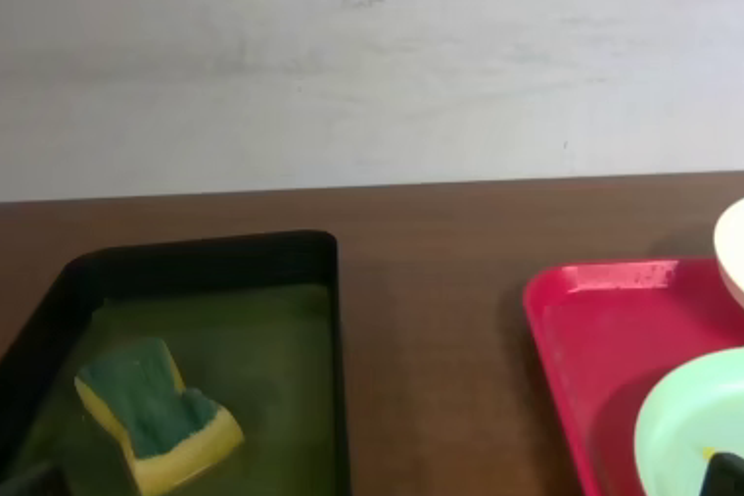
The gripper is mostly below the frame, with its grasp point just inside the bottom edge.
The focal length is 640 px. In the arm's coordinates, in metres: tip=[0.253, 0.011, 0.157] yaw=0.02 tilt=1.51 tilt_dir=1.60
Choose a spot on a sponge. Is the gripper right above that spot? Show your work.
Sponge: at (175, 430)
Spot straight below the gripper: below the image
Gap right in the image ≈ -0.113 m
Gap up in the image ≈ 0.164 m
Image right, in the arm's axes = (cos(yaw), sin(yaw)) = (cos(0.02), sin(0.02)) = (1.000, 0.020)
Image up, in the arm's axes = (-sin(yaw), cos(yaw)) = (-0.020, 1.000)
Move = gap right × image right + gap up × image up = -0.113 × (1.000, 0.020) + 0.164 × (-0.020, 1.000) = (-0.116, 0.162) m
New position = tip + move = (0.253, 0.011) + (-0.116, 0.162) = (0.137, 0.173) m
Distance to move = √((-0.116)² + 0.162²) = 0.199 m
Lined up (within 0.02 m)? 0.199 ≥ 0.02, so no
